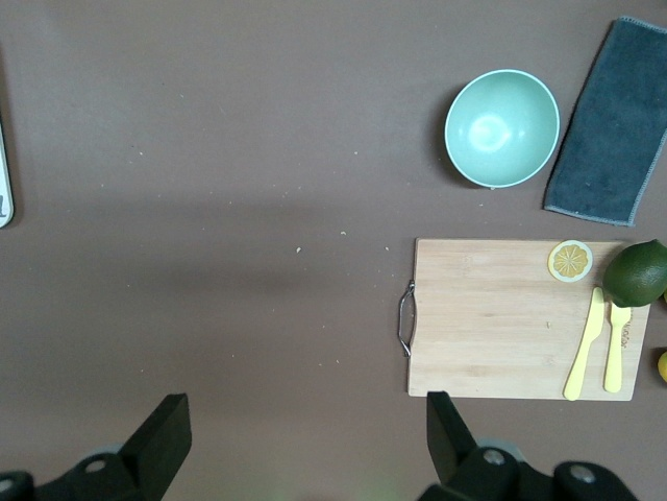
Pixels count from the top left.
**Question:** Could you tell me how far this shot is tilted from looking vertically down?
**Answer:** 13 degrees.

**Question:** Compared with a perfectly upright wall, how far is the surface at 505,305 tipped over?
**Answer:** 90 degrees.

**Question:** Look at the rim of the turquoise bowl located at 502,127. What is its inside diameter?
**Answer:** 5 in.

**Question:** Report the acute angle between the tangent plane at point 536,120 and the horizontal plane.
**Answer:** 49 degrees.

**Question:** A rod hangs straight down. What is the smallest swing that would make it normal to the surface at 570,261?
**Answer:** 1 degree.

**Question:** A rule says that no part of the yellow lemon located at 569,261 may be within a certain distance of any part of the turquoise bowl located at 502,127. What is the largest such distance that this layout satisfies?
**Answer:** 4 in.

